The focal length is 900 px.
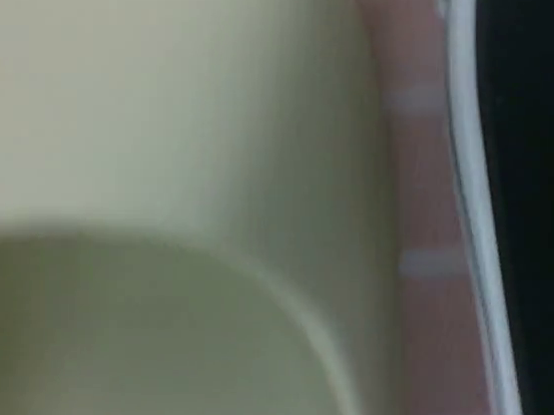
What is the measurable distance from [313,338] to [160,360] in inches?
2.14

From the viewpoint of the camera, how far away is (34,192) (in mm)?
168

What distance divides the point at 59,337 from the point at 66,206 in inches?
2.55

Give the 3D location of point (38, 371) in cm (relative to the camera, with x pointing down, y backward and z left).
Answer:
(3.8, -21.7, 5.5)

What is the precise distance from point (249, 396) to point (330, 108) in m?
0.072

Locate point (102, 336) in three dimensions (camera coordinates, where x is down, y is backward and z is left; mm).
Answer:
(31, -224, 42)

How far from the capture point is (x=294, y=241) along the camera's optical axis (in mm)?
181

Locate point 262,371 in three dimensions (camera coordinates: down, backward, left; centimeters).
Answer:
(3.9, -21.3, 0.3)

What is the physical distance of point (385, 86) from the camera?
0.774ft

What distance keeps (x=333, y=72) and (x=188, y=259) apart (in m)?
0.059

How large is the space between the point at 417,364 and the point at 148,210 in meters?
0.097

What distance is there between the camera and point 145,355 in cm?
22.3

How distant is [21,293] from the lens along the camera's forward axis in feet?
0.712

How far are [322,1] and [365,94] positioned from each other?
0.081ft

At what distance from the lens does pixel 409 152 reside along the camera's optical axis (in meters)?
0.234

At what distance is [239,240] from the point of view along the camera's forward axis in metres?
0.173

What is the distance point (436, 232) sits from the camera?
0.764 ft

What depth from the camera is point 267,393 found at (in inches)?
8.39
